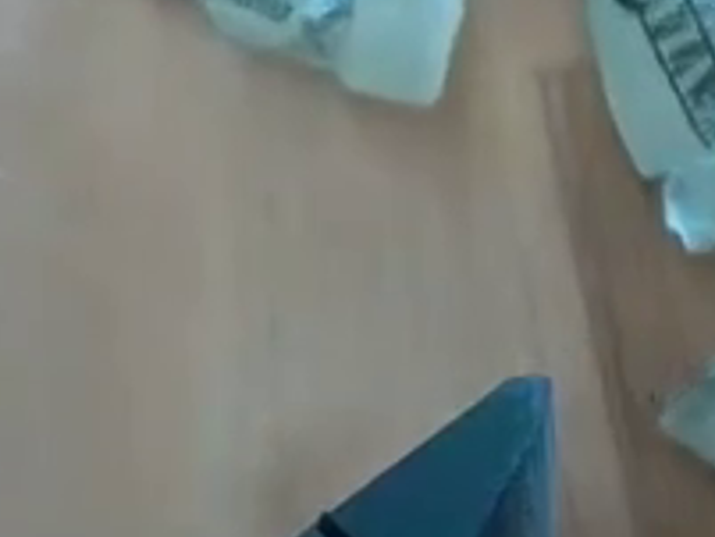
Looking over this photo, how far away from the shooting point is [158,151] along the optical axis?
0.467ft

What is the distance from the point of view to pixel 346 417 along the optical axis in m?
0.128

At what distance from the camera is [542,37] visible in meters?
0.140

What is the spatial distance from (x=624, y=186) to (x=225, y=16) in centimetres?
5.0

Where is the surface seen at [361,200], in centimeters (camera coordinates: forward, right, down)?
(13.7, 0.1, -0.8)

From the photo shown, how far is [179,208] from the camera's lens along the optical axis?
140mm

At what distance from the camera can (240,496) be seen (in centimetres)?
12.8

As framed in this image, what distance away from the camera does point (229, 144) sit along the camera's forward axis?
14.1 cm

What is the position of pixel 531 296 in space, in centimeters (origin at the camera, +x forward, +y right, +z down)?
(13.0, 2.0, 0.3)

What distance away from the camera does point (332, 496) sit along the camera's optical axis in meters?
0.126

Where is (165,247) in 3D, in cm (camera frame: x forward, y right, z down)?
(13.8, -2.0, -0.3)

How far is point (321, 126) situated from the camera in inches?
5.53

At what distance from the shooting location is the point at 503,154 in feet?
0.446

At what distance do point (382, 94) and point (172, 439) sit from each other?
0.141 ft
